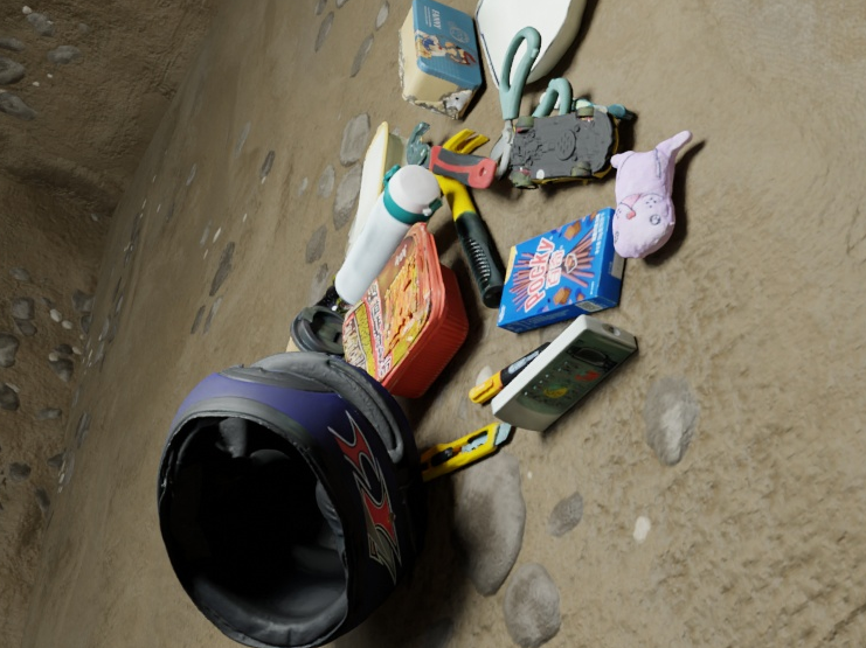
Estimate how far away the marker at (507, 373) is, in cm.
101.2
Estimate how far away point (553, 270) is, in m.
0.968
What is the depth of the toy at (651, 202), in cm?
88.7
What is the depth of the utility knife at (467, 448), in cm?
104.9
